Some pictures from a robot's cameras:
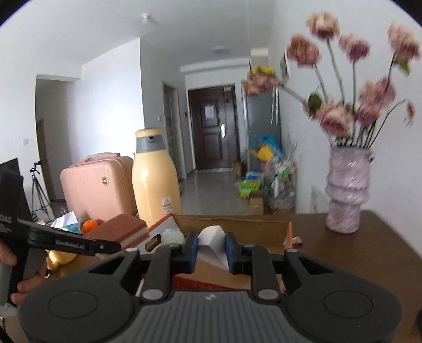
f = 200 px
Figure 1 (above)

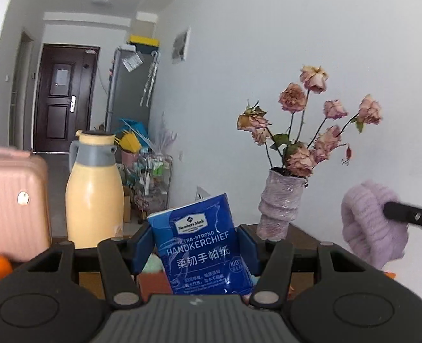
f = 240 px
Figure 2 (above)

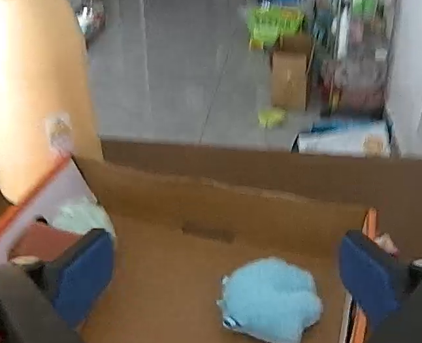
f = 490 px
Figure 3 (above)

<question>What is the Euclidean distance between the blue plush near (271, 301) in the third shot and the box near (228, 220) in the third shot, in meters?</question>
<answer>0.12 meters</answer>
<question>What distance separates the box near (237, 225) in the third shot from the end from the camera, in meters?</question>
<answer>0.49 meters</answer>
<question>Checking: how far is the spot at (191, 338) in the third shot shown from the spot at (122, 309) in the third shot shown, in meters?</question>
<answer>0.07 meters</answer>
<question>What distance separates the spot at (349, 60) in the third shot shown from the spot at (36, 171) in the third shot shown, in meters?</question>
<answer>1.75 meters</answer>
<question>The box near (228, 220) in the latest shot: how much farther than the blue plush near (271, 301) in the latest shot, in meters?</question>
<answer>0.10 meters</answer>
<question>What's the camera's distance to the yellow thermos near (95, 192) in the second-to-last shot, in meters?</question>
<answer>0.45 meters</answer>
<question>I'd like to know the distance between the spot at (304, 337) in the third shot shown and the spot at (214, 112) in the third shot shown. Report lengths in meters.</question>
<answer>1.93 meters</answer>
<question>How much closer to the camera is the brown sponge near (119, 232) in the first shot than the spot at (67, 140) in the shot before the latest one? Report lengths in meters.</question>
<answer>3.71 meters</answer>
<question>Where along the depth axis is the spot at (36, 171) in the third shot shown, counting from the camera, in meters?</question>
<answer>0.53 meters</answer>
